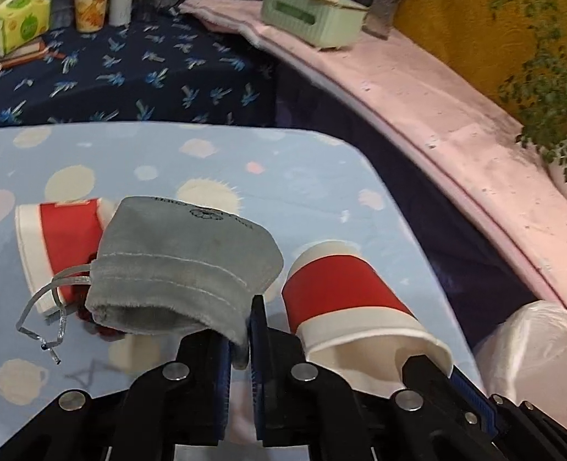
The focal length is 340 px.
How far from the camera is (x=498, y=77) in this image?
0.835 meters

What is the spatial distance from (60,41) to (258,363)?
79.3cm

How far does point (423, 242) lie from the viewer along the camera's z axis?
0.686m

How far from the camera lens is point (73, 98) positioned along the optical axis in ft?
1.401

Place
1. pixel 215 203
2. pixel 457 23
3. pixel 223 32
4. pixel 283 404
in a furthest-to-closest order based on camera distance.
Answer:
pixel 457 23
pixel 223 32
pixel 215 203
pixel 283 404

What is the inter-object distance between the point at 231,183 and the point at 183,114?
37.9cm

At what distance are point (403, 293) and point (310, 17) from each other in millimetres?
533

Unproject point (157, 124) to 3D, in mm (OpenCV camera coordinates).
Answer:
(-150, -127, 371)

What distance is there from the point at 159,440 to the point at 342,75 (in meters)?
0.583

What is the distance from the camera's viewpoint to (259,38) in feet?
2.002

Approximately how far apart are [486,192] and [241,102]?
21.41 inches

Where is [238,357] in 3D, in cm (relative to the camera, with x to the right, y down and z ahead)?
(-1.3, 3.9, 9.7)

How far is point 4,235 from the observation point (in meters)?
0.220

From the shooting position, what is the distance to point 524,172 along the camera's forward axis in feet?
1.846

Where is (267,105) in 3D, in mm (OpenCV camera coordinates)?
(-34, -301, 777)

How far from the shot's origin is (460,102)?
70.0cm

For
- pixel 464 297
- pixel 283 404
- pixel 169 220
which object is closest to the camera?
pixel 283 404

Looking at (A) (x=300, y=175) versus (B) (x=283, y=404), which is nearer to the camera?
(B) (x=283, y=404)

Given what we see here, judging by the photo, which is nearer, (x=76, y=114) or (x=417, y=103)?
(x=76, y=114)

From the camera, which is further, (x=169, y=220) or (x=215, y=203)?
(x=215, y=203)

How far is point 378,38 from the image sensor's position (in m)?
0.955

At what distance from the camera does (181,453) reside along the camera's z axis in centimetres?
17.1

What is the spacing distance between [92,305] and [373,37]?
1.133m
